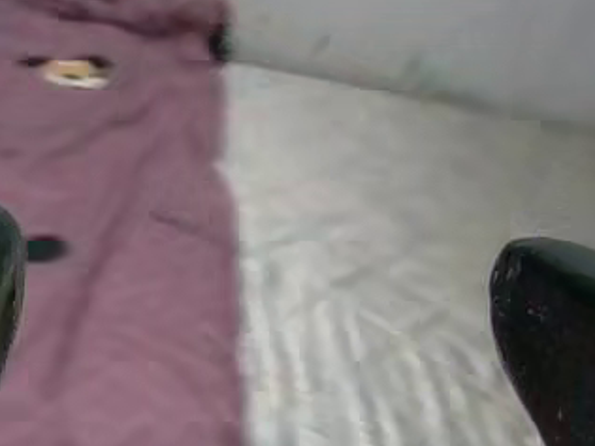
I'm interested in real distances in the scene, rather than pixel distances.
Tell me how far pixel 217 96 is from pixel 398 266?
0.437m

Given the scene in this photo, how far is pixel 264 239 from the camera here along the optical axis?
902mm

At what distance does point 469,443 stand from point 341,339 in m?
0.154

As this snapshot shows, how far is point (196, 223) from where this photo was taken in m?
0.841

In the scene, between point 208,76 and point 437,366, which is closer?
point 437,366

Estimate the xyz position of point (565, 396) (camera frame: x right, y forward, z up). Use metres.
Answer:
(0.030, 0.090, -0.019)

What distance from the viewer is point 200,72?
124.8 cm

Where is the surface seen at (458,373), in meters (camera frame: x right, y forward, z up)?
(0.156, 0.778, -0.148)

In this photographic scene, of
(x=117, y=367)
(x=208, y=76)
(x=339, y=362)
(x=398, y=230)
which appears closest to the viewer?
(x=117, y=367)

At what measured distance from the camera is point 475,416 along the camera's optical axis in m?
0.727

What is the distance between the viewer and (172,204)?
0.860 meters

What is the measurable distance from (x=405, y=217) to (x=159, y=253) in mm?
403

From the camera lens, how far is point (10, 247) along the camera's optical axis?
0.094 metres

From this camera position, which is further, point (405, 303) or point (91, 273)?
point (405, 303)

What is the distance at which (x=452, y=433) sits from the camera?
0.697 m

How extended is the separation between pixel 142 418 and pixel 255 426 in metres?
0.113

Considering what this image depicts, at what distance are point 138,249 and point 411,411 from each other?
30.4cm

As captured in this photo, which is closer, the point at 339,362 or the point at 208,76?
the point at 339,362

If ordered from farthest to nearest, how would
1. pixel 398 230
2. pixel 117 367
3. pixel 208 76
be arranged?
pixel 208 76, pixel 398 230, pixel 117 367

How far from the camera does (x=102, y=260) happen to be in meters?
0.732

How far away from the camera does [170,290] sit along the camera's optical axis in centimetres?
71.8

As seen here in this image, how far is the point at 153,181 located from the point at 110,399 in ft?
1.212

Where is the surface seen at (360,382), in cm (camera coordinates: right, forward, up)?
(5.7, 72.4, -14.8)
